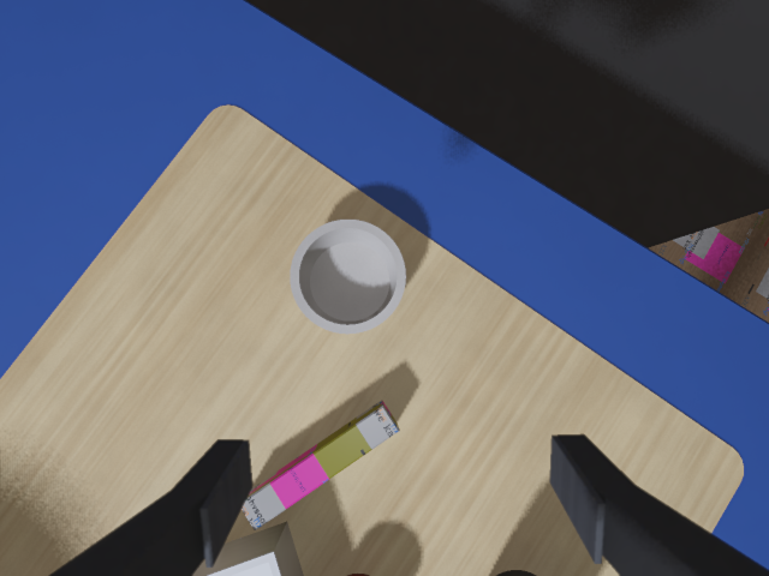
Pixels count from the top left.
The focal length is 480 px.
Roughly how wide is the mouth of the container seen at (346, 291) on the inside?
around 50 mm

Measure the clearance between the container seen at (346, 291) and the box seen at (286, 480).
around 38 mm

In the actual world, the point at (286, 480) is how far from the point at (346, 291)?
around 102 mm

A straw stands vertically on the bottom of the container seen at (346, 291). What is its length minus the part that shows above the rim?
around 24 mm

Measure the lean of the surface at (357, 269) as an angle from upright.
around 90 degrees

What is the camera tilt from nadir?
around 6 degrees

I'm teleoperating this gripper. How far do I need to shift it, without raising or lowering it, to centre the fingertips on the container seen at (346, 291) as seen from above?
around 65 mm

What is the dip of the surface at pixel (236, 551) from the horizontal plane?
around 90 degrees

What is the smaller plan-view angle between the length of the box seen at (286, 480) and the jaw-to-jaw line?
around 33 degrees

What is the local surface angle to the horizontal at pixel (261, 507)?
around 0 degrees

